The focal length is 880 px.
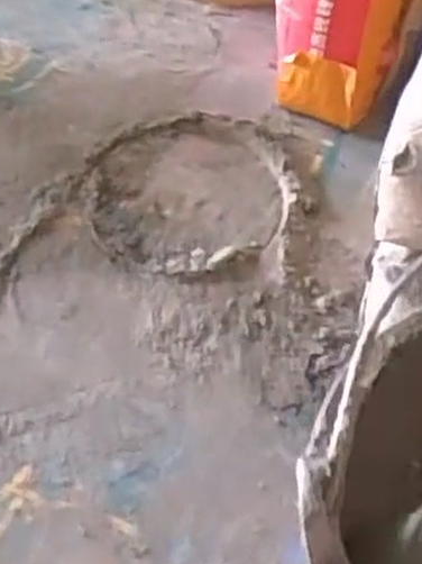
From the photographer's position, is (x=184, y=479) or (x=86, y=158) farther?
(x=86, y=158)

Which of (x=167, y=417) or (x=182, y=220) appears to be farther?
(x=182, y=220)

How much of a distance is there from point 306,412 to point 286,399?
2.1 centimetres

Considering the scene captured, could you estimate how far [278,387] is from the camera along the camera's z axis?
30.71 inches

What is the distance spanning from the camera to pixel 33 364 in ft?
2.602

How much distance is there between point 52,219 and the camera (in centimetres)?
87.5

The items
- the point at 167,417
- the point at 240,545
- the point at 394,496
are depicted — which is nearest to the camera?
the point at 394,496

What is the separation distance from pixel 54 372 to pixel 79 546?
0.529 feet

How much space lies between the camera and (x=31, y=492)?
71.9 cm

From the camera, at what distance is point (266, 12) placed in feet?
3.616

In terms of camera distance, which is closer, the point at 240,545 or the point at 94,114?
the point at 240,545

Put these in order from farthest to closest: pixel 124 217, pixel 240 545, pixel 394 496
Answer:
pixel 124 217 → pixel 240 545 → pixel 394 496

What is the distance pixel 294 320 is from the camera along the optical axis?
826 millimetres

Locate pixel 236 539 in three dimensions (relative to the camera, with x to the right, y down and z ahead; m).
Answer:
(0.019, 0.195, 0.694)

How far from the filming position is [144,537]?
70.0 centimetres

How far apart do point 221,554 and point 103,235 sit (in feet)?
1.134

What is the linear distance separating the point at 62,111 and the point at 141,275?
24.5 cm

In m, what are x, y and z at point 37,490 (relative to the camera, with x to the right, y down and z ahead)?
(-0.139, 0.164, 0.720)

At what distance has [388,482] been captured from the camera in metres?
0.513

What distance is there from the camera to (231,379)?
0.781 metres

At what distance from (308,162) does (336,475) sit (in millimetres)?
522

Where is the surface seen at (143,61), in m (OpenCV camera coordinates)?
(-0.083, -0.267, 1.039)

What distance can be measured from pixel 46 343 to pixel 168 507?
19.4 centimetres
